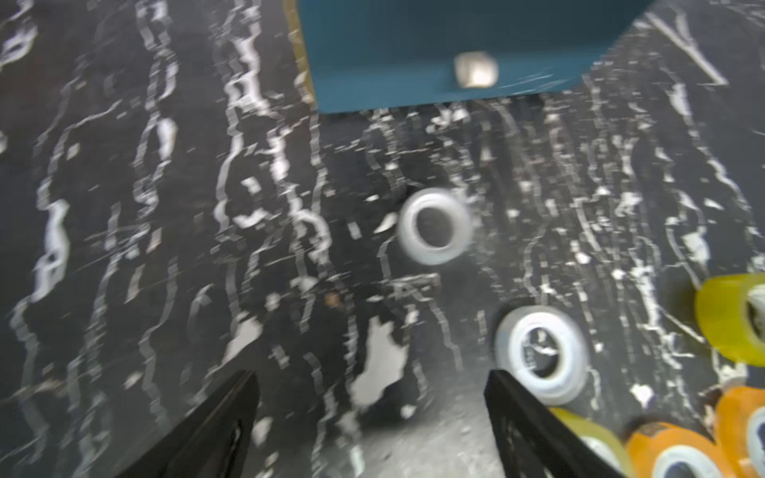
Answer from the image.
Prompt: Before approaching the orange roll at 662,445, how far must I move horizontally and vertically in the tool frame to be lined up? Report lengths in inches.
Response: 5.7 inches to the right; 2.5 inches down.

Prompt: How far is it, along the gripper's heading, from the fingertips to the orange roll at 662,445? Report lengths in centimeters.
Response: 1.3 centimeters.

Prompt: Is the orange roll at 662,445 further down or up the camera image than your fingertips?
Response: Down.

